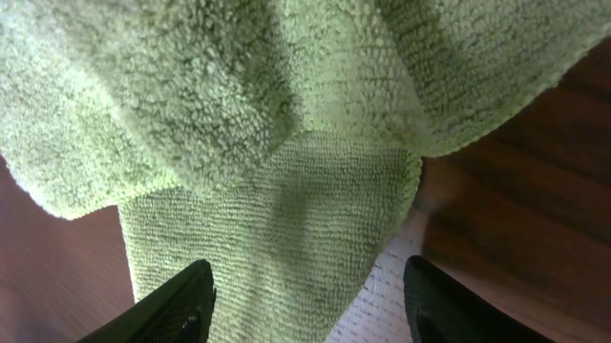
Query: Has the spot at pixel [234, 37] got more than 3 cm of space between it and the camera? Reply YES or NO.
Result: YES
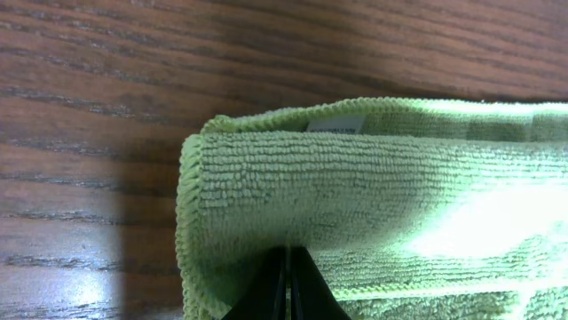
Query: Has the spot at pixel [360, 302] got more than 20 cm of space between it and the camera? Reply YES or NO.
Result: NO
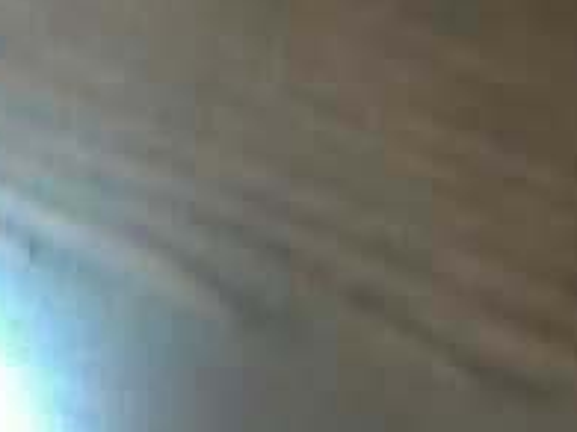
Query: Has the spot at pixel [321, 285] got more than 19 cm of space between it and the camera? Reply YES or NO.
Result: YES
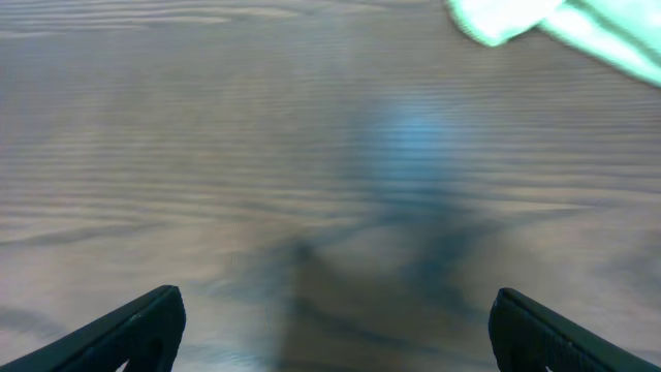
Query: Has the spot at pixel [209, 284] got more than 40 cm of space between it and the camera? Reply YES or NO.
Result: NO
